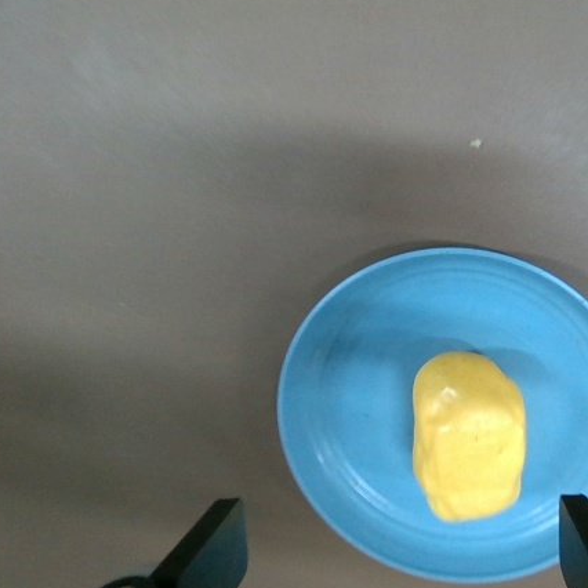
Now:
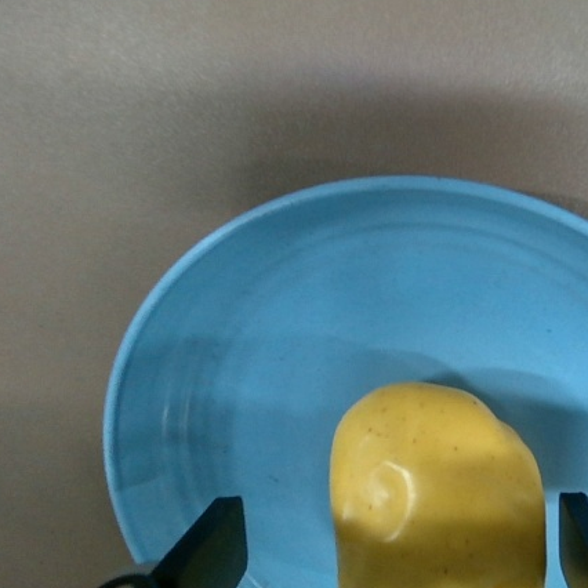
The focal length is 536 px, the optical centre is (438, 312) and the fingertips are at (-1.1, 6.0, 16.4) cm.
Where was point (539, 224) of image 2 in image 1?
[522, 271]
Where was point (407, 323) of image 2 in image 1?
[450, 322]
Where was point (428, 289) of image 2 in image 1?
[463, 303]
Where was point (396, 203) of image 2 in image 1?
[449, 259]
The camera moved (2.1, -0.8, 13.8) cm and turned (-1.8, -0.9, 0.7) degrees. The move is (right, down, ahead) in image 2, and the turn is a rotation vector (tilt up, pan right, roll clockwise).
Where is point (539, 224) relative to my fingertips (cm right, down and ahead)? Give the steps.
In image 1: (522, 271)
Lens distortion: small, but there's too little parallax to triangulate reliably
Depth by eye: about 14.6 cm
Right of the camera = (x - centre x) * depth / focal length = (539 - 438) * 14.6 / 536 = 2.8 cm
Down from the camera = (y - centre y) * depth / focal length = (224 - 312) * 14.6 / 536 = -2.4 cm
Offset = (right, down, depth) - fingertips = (2.8, -2.4, 14.6) - (-1.1, 6.0, 16.4) = (3.9, -8.4, -1.8) cm
Between the fingers? no
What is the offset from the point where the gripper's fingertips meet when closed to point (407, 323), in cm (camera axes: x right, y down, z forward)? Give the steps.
In image 1: (450, 322)
Lens distortion: small
Corrected for the turn = (450, 322) rotated by (1.8, 0.9, -0.7) degrees = (458, 305)
Shift in x = 458 - 407 = 51 px
Pixels from centre = 458 - 438 = 20 px
Depth = (focal length * move right - pixels from centre * move ahead) / shift = (536 * 2.1 - 20 * 13.8) / 51 = (1125.6 - 276) / 51 = 849.6 / 51 = 16.7 cm
Right of the camera = (x - centre x) * depth / focal length = (407 - 438) * 16.7 / 536 = -1.0 cm
Down from the camera = (y - centre y) * depth / focal length = (323 - 312) * 16.7 / 536 = 0.3 cm
Offset = (right, down, depth) - fingertips = (-1.0, 0.3, 16.7) - (-1.1, 6.0, 16.4) = (0.1, -5.7, 0.3) cm
Between the fingers? no
